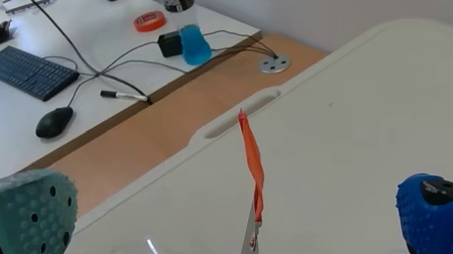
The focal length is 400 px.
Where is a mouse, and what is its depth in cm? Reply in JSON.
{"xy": [55, 120], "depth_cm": 84.5}
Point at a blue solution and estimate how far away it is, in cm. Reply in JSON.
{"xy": [197, 49], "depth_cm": 92.7}
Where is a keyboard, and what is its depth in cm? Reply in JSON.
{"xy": [26, 72], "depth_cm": 104.3}
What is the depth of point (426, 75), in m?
0.429
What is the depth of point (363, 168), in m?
0.358
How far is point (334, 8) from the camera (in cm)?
80.4
